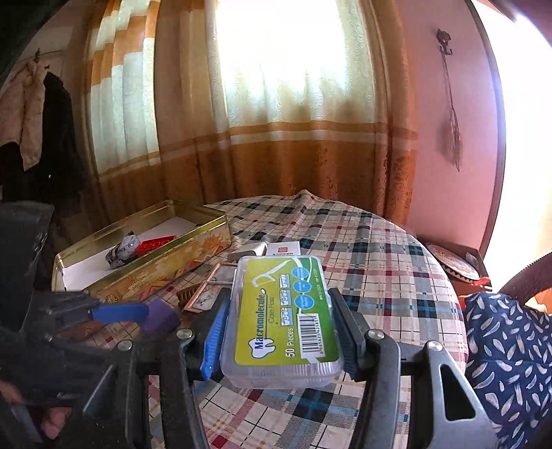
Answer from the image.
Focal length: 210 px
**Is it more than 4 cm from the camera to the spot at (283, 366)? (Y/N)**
Y

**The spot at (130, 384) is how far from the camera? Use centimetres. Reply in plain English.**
In this image, the depth of the spot at (130, 384) is roughly 4.3 cm.

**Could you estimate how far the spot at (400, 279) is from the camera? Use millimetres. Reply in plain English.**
The camera is separated from the spot at (400, 279) by 203 mm.

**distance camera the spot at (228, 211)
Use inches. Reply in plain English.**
The spot at (228, 211) is at a depth of 17.5 in.

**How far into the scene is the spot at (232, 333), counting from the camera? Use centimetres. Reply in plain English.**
The z-distance from the camera to the spot at (232, 333) is 8.4 cm.

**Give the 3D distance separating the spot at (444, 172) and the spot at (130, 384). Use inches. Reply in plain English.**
The Euclidean distance from the spot at (444, 172) to the spot at (130, 384) measures 35.6 in.

